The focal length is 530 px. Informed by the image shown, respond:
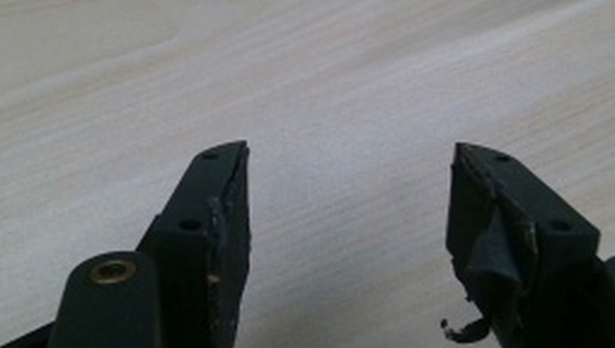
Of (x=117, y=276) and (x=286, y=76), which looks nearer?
(x=117, y=276)

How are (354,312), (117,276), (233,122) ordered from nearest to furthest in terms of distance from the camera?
1. (117,276)
2. (354,312)
3. (233,122)

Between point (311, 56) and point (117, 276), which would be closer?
point (117, 276)

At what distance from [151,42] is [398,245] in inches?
3.95

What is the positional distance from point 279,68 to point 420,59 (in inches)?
1.75

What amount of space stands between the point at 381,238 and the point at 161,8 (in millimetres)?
105

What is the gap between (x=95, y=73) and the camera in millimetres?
163

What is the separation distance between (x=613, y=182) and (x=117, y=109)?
145mm

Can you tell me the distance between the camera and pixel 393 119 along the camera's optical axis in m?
0.16

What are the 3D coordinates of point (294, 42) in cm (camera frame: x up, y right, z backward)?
(4.2, -0.4, -16.8)

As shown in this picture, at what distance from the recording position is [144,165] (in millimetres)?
149

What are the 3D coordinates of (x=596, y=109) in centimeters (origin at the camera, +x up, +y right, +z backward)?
(1.9, 8.7, -15.7)

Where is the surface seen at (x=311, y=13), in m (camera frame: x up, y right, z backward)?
(0.053, 0.001, -0.173)

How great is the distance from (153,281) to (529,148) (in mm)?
120

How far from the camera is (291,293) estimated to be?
0.13 meters

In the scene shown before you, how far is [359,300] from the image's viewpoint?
133mm

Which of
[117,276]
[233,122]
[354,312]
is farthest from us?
[233,122]

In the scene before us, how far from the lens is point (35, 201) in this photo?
0.14 metres

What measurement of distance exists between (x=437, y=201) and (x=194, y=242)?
88 millimetres

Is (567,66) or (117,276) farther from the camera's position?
(567,66)

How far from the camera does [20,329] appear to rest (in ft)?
0.43

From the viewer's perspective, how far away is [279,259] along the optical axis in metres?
0.14

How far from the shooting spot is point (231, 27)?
17.0 cm
